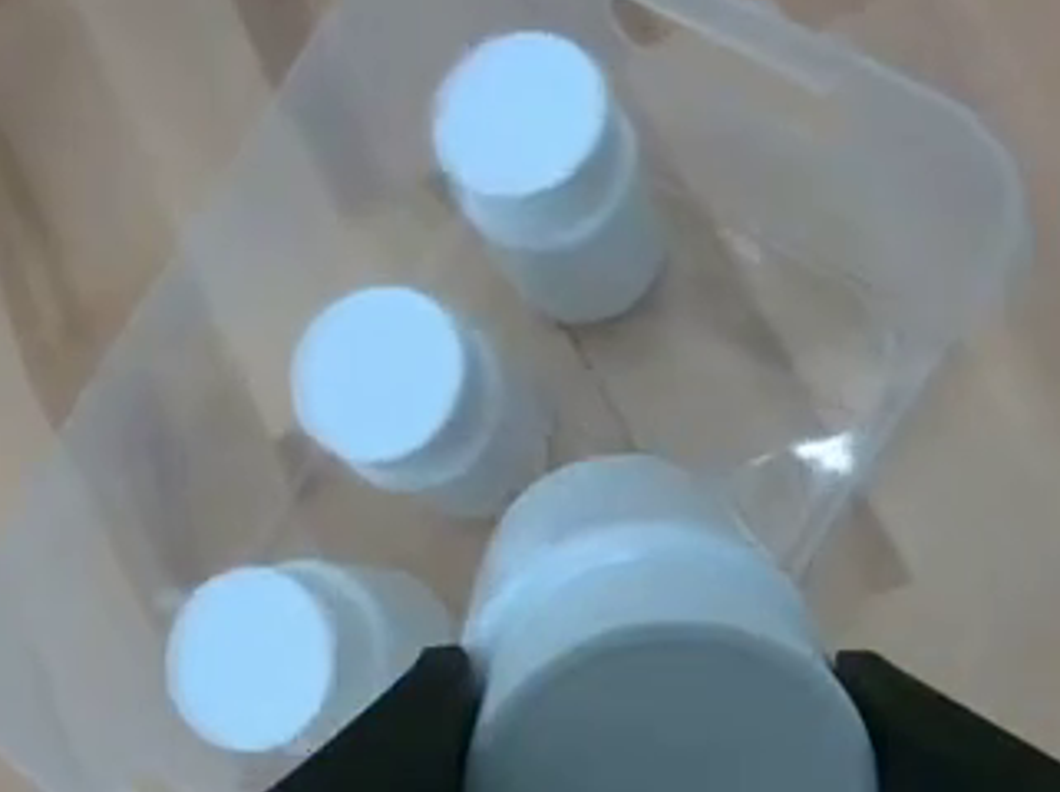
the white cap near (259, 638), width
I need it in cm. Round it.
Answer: roughly 4 cm
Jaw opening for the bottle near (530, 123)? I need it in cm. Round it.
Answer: roughly 4 cm
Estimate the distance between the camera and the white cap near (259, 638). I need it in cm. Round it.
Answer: roughly 21 cm
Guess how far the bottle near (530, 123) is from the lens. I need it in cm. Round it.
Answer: roughly 21 cm
